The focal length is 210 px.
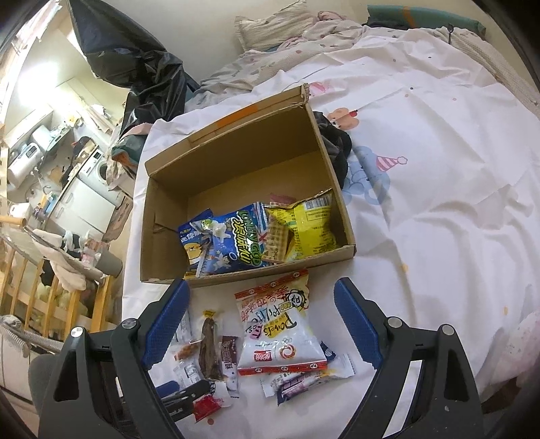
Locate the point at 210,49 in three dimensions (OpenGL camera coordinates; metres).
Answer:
(-0.383, 1.310, -1.111)

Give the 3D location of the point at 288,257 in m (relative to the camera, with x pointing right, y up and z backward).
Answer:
(0.034, -0.041, -0.261)

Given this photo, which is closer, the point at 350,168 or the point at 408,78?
the point at 350,168

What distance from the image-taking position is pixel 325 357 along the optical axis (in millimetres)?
164

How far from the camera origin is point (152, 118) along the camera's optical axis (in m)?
0.654

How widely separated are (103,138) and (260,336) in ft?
10.952

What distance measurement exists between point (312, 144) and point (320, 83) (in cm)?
31.0

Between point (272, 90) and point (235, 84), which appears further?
point (235, 84)

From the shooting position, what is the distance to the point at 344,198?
286mm

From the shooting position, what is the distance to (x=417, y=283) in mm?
172

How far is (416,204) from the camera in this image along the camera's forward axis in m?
0.216

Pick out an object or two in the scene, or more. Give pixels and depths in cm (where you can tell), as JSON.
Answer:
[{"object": "cardboard box", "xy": [248, 169], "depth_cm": 34.0}, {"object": "wooden rail", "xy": [72, 313]}, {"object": "yellow bag", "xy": [309, 226], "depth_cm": 22.5}, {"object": "small purple packet", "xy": [297, 380], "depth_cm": 17.1}, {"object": "dark cloth", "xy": [334, 142], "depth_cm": 31.3}]

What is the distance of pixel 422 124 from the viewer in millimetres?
241

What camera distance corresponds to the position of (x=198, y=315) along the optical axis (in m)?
0.292

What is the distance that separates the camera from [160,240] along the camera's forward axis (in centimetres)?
31.2

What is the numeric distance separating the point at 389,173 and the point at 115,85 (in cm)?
136.4

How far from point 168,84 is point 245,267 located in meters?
0.841

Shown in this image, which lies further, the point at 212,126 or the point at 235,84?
the point at 235,84
